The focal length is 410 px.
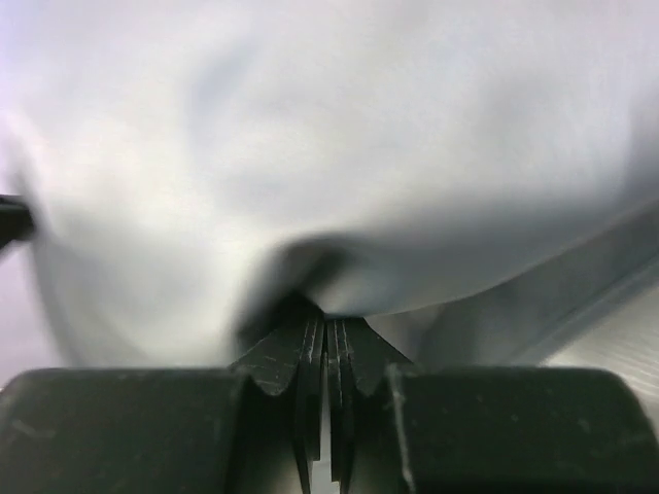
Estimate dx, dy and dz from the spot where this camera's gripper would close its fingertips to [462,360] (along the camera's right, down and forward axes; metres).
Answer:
(0.061, 0.031, 0.024)

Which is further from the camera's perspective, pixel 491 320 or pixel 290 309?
pixel 491 320

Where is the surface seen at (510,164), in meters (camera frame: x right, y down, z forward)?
(0.056, -0.025, 0.124)

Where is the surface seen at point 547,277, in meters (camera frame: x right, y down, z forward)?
(0.092, 0.013, 0.169)

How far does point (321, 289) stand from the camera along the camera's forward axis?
0.12 metres

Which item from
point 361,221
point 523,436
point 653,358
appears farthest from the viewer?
point 653,358

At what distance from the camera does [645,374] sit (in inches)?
6.23

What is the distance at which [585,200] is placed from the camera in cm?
12.7

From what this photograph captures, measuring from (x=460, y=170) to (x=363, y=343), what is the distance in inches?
2.50

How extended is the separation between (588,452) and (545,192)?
111mm

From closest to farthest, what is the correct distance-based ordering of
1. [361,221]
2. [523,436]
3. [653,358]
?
[523,436]
[361,221]
[653,358]

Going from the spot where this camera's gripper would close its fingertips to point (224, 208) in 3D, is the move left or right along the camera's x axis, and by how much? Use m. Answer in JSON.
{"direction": "left", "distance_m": 0.032}

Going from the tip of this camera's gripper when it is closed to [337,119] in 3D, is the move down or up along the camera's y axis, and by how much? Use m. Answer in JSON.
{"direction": "up", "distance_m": 0.062}

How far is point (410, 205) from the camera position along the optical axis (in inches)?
4.78

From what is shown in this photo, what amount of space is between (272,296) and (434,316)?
0.251 feet

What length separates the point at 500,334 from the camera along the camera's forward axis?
0.17m

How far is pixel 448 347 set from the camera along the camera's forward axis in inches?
6.73

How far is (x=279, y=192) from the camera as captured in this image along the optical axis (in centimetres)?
13.3

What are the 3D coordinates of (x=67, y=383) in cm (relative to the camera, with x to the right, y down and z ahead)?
(-2.1, 1.1, 3.3)

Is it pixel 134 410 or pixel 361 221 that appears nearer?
pixel 134 410

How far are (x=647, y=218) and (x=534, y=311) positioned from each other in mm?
55

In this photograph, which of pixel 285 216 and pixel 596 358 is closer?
pixel 285 216

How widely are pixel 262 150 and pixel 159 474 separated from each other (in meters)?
0.13

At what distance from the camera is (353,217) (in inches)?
4.76

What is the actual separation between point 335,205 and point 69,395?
9.8 centimetres

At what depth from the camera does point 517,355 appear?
0.571 feet

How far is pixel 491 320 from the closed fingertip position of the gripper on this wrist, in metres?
0.08
